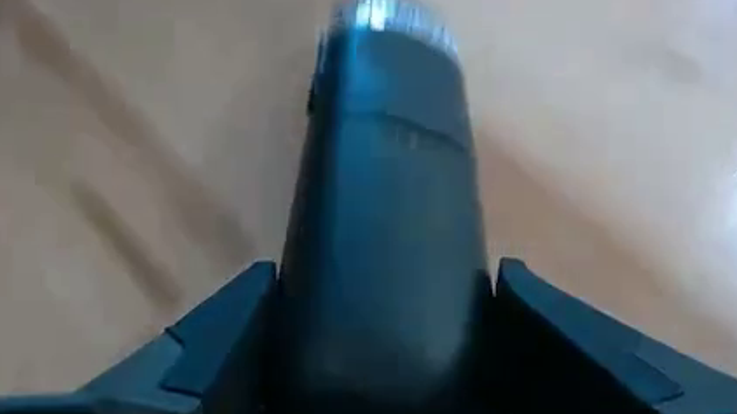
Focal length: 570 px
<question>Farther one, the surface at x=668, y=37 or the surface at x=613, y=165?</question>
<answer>surface at x=668, y=37</answer>
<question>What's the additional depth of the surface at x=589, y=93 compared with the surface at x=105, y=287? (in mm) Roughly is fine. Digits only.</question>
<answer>67</answer>
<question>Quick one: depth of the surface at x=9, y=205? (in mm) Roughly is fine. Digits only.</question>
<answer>155</answer>
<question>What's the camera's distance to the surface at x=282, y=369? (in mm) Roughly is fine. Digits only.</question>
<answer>82</answer>
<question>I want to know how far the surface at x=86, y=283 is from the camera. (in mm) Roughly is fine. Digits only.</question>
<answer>146</answer>
